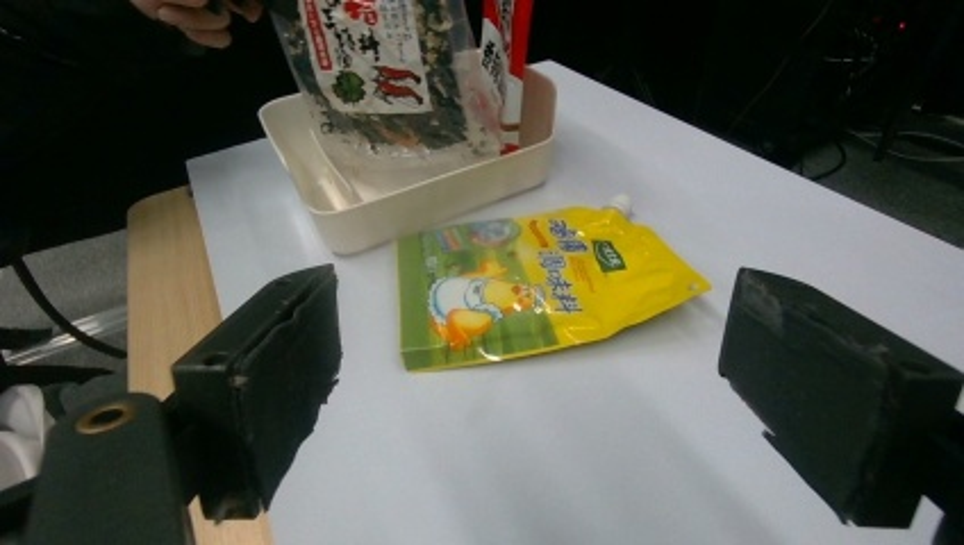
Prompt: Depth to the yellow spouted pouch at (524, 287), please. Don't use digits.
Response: Thirty-four centimetres.

